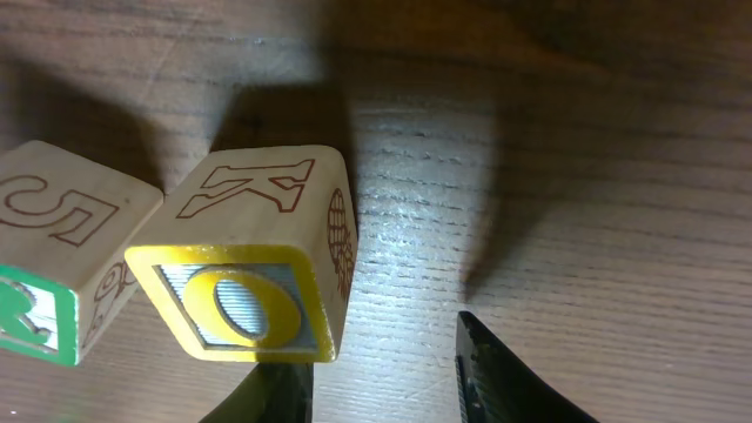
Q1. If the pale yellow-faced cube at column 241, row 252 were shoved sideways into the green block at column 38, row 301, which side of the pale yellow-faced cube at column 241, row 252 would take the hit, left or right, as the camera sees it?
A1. left

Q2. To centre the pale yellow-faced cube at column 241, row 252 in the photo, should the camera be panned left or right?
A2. left

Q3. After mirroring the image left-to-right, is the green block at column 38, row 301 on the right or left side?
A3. right

